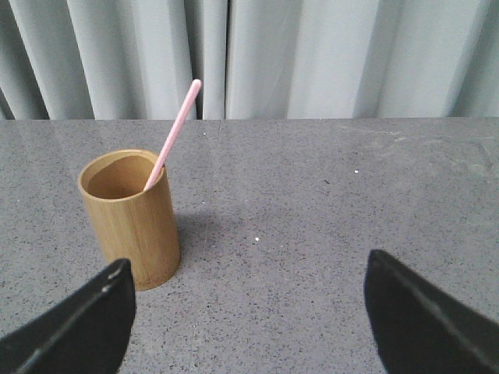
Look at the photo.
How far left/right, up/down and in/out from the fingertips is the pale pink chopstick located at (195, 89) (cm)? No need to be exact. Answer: 5 centimeters left, 3 centimeters up, 24 centimeters forward
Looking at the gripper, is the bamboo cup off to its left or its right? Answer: left
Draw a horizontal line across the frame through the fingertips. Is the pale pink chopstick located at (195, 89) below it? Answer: no
